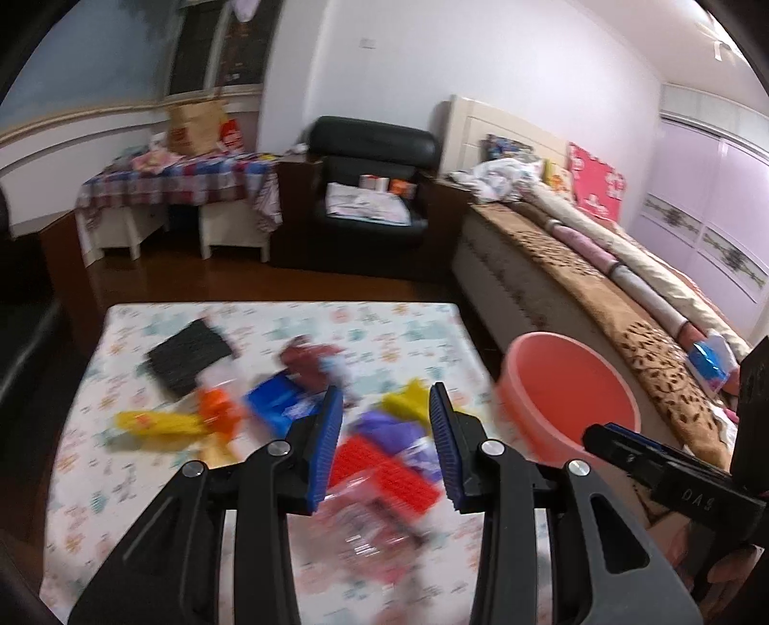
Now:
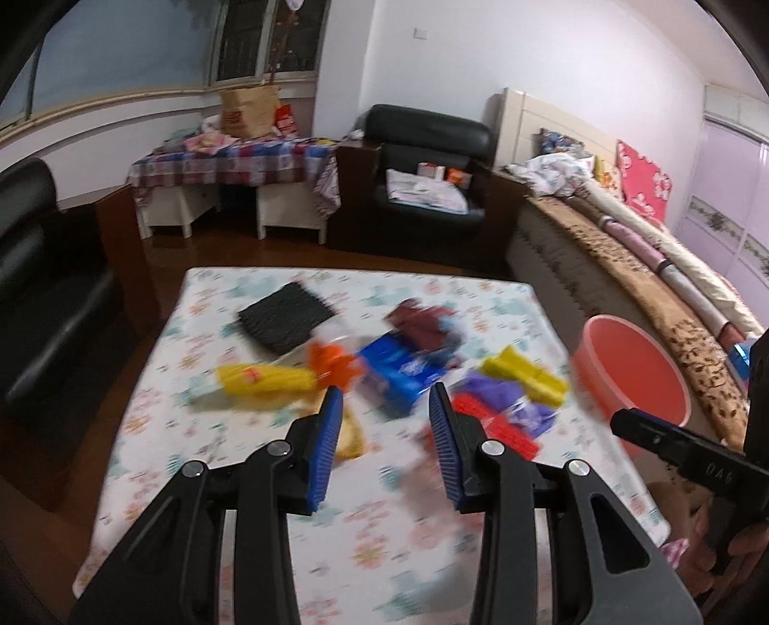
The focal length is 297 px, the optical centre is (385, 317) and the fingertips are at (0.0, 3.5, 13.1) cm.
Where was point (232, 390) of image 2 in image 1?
[138, 432]
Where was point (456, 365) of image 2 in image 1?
[351, 404]
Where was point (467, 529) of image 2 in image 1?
[356, 576]
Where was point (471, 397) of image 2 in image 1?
[365, 439]
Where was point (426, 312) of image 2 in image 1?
[309, 352]
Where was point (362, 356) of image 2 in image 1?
[249, 400]
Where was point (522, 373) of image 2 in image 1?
[423, 410]
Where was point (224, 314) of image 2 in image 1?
[138, 353]
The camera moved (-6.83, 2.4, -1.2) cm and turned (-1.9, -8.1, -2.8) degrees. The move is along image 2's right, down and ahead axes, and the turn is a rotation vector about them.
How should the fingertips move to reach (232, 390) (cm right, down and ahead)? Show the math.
In image 1: (138, 432)
Lens distortion: too large to triangulate
Depth ≈ 22.1 cm
Right of the camera ≈ -13.0 cm
Down from the camera ≈ 6.2 cm
Offset = (right, down, depth) - fingertips = (-13.0, 6.2, 22.1) - (0.0, 3.5, 13.1) = (-13.0, 2.7, 9.0) cm
Between the fingers? no
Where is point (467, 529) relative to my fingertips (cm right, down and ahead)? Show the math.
In image 1: (356, 576)
Lens distortion: too large to triangulate
Depth ≈ 17.1 cm
Right of the camera ≈ 6.0 cm
Down from the camera ≈ 15.7 cm
Offset = (right, down, depth) - fingertips = (6.0, 15.7, 17.1) - (0.0, 3.5, 13.1) = (6.0, 12.2, 4.0) cm
Between the fingers? no
